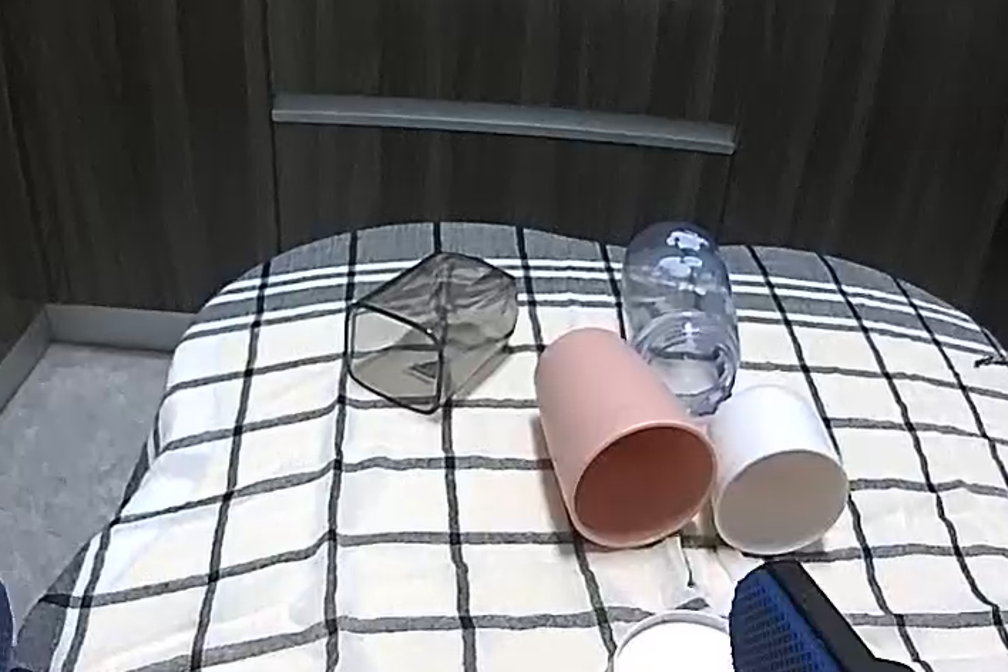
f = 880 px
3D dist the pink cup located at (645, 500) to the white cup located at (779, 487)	0.068 m
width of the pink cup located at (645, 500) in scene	0.068 m
